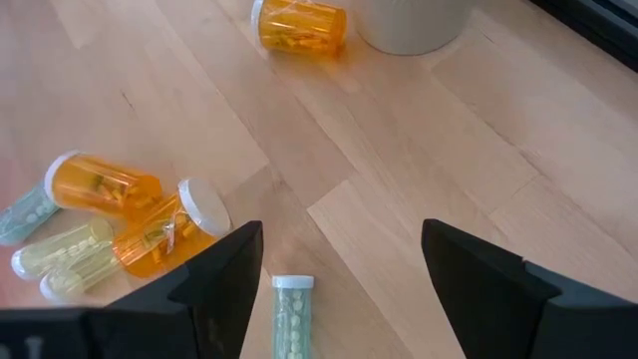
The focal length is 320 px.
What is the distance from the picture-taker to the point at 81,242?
23.9 cm

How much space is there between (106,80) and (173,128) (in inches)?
3.99

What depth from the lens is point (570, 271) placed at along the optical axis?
19.2 cm

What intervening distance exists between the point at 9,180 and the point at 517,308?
400mm

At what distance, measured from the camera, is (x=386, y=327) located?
0.662 feet

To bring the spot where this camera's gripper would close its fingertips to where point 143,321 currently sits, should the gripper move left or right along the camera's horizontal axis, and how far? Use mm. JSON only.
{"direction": "left", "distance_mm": 35}

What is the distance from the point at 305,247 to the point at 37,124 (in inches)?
11.61

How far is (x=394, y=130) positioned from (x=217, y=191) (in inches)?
5.66

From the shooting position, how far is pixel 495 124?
227 millimetres

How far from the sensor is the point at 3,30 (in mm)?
358

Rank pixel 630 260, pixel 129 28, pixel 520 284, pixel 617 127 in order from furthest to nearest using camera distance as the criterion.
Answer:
pixel 129 28 → pixel 617 127 → pixel 630 260 → pixel 520 284

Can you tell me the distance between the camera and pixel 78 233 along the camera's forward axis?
243mm

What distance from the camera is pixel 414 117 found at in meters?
0.24

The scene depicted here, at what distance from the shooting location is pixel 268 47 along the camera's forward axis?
26.7cm

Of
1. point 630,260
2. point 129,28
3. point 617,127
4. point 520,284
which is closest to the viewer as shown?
point 520,284

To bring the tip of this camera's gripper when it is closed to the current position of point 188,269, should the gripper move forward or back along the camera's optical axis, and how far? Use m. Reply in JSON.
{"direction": "back", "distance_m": 0.040}

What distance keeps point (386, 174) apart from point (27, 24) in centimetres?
42.9

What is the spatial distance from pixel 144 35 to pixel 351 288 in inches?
12.24

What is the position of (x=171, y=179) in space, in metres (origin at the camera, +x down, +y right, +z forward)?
(0.000, -0.122, 0.262)

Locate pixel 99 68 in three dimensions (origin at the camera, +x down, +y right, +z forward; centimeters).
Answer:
(-11.0, -22.0, 31.5)

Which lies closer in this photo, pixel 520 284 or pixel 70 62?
pixel 520 284

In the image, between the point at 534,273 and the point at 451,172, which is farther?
the point at 451,172

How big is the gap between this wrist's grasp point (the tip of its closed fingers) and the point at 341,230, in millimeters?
117

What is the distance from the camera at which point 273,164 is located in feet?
0.82

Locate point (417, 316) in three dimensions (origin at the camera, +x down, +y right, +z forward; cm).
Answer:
(8.6, 6.1, 20.0)

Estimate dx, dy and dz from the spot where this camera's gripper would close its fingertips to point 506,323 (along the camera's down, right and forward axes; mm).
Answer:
(12, 28, -43)
